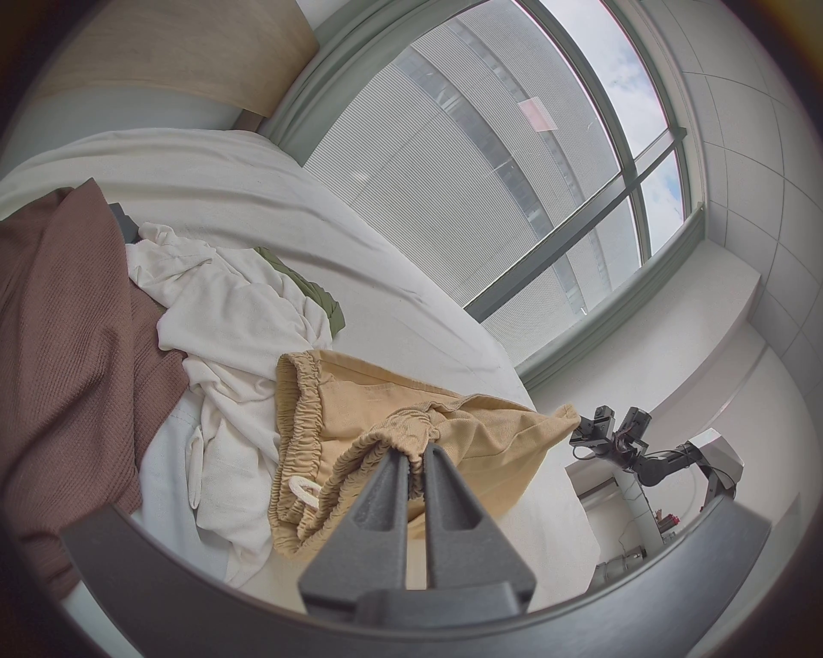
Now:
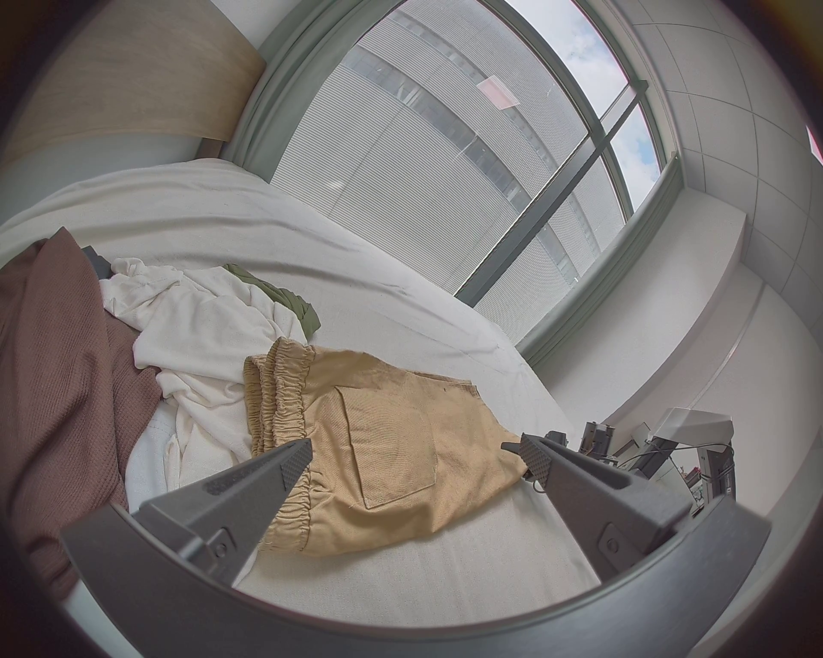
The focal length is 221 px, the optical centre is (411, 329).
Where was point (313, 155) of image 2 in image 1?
[351, 147]
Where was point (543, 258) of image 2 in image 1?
[554, 285]
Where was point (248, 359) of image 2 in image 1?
[284, 356]
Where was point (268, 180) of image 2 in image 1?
[301, 163]
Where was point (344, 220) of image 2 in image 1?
[370, 216]
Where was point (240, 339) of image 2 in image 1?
[274, 334]
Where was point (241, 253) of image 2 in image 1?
[272, 237]
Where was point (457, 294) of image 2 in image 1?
[466, 308]
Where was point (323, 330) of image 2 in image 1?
[346, 331]
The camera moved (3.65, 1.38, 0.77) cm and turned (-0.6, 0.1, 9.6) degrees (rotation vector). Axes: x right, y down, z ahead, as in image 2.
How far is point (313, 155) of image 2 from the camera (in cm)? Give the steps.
In image 1: (351, 147)
Lens distortion: too large to triangulate
Depth ≈ 84.4 cm
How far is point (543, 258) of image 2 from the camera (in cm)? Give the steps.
In image 1: (554, 285)
Lens distortion: too large to triangulate
Depth ≈ 136.1 cm
